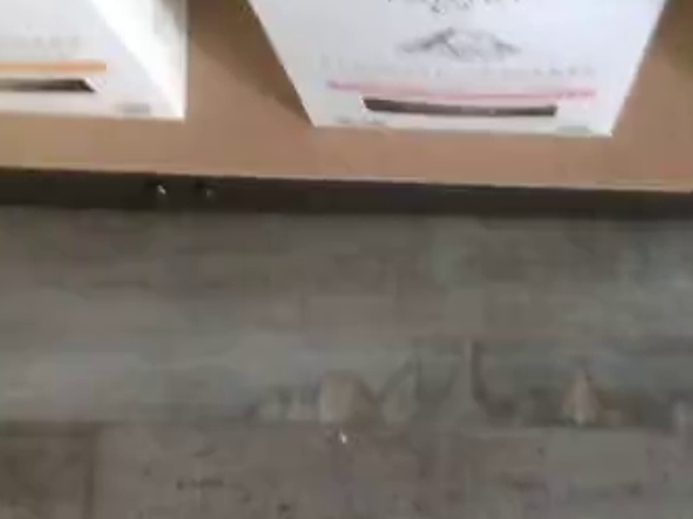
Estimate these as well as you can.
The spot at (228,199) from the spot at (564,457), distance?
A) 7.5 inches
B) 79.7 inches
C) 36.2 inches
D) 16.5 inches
A

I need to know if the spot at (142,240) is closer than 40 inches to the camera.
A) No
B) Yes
B

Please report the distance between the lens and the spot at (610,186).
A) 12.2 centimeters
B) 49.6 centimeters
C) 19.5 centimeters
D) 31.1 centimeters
B

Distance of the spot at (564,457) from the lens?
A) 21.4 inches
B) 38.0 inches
A

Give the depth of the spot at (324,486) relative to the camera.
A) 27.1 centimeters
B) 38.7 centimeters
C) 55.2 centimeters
C

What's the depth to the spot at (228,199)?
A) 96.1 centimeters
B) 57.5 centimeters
B

